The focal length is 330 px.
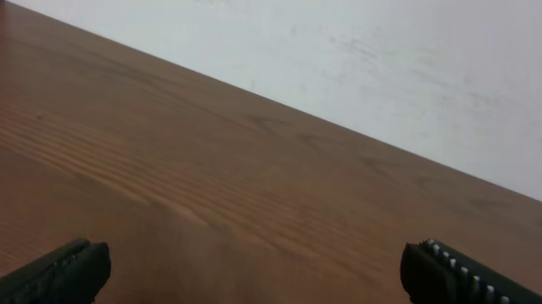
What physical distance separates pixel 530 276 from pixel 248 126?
42.7cm

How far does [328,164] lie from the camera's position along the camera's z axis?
496mm

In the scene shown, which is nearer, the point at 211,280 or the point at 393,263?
the point at 211,280

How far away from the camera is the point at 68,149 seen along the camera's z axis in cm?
33.5

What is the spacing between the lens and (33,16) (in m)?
0.566

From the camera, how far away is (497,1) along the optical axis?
1.648 ft

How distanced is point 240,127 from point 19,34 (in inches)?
15.07

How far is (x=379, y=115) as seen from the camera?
611 millimetres

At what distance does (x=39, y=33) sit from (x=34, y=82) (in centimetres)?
17.2

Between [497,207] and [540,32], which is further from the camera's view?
[497,207]

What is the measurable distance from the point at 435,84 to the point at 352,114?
14.7 cm

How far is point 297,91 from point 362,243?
1.041 ft

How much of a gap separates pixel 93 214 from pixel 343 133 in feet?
1.436

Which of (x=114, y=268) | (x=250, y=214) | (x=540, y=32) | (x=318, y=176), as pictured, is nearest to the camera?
(x=114, y=268)

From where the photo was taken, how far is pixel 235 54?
58.3 cm

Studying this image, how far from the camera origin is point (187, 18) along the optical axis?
561 mm

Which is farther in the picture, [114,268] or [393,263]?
[393,263]

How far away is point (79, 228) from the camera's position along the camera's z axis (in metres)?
0.269

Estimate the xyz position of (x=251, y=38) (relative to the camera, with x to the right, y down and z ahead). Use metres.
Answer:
(-0.035, -0.198, 0.567)

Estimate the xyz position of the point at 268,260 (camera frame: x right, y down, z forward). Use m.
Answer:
(-0.003, 0.102, 0.313)

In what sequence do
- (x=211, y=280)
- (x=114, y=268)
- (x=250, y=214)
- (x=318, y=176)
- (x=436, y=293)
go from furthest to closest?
1. (x=318, y=176)
2. (x=250, y=214)
3. (x=211, y=280)
4. (x=114, y=268)
5. (x=436, y=293)

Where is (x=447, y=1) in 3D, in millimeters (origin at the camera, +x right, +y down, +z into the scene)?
(273, -234, 508)

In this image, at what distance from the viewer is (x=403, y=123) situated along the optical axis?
613mm
